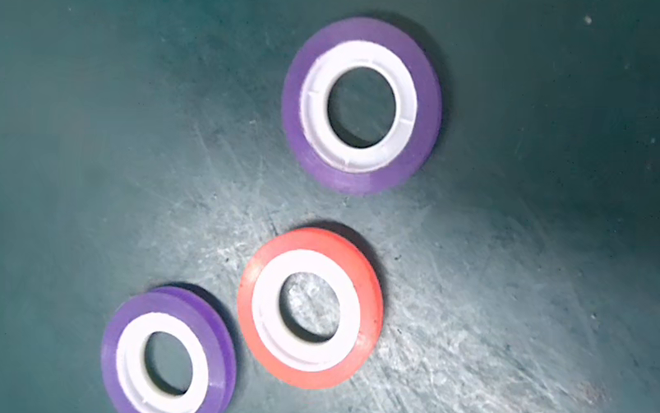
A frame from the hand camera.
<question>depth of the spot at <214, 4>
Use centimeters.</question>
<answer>about 20.3 cm</answer>
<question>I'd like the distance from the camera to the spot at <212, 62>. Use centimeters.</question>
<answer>about 20.6 cm</answer>
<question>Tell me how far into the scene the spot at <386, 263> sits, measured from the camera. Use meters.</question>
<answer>about 0.192 m</answer>
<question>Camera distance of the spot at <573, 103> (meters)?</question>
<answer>about 0.169 m</answer>
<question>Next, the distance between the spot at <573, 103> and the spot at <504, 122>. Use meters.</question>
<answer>about 0.021 m</answer>
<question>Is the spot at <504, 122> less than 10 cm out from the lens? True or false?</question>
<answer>false</answer>
